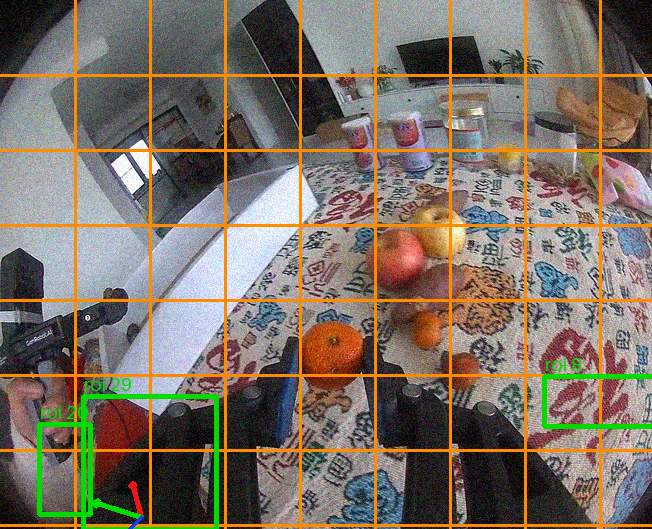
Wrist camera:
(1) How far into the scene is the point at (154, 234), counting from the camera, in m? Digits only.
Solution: 2.75
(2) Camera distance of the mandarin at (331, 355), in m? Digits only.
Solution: 0.11
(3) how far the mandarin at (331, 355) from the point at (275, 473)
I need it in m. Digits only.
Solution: 0.18
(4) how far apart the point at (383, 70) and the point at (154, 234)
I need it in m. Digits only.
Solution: 3.51
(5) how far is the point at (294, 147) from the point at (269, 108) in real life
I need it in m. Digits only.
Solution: 1.33
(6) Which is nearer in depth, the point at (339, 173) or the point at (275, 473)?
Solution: point at (275, 473)
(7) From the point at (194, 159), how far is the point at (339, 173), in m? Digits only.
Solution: 4.72
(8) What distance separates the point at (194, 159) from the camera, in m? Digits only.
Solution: 3.93
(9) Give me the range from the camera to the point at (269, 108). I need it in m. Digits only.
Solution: 3.65
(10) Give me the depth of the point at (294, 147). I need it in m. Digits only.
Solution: 3.28
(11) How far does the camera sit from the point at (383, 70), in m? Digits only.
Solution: 2.02
